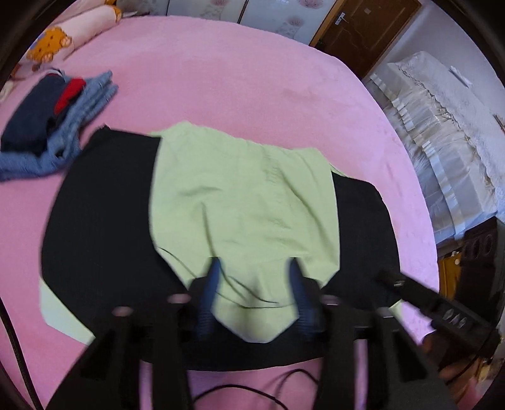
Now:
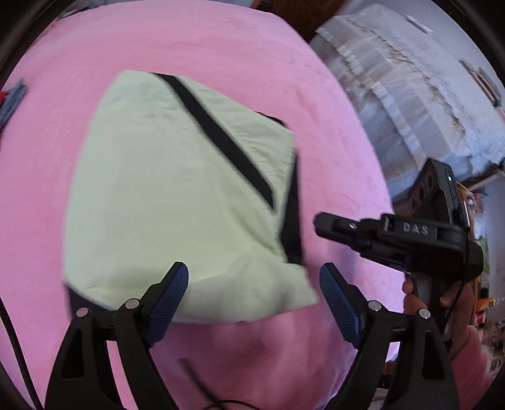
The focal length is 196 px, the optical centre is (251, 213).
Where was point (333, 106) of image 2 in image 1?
[410, 183]
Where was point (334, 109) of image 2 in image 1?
[411, 188]
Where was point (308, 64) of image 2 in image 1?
[386, 131]
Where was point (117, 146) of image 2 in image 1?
[298, 236]
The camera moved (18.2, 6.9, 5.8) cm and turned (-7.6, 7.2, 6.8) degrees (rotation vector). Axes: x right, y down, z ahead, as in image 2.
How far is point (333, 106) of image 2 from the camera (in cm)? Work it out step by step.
Match in image 1: (410, 183)
Lens distortion: too large to triangulate
Depth by eye ≈ 39.2 cm
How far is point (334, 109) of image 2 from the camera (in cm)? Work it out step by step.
Match in image 1: (411, 188)
Lens distortion: too large to triangulate
Depth by eye ≈ 38.7 cm
